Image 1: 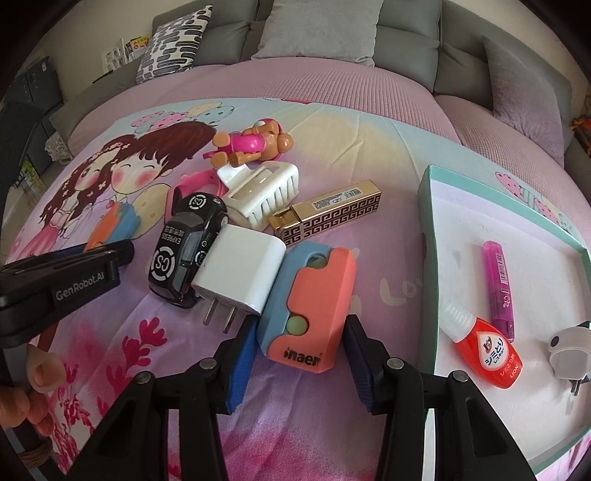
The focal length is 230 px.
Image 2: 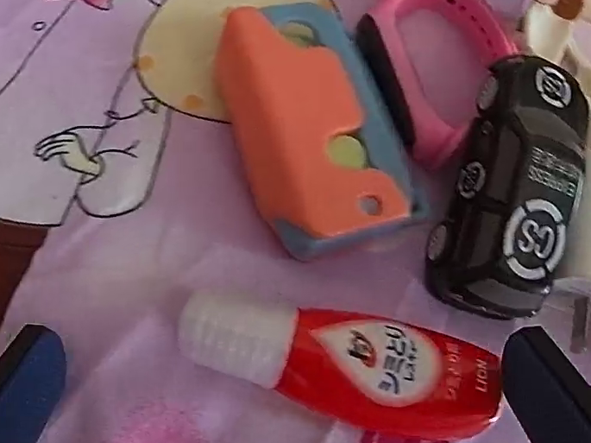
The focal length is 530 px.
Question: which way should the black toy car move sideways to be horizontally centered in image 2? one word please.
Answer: left

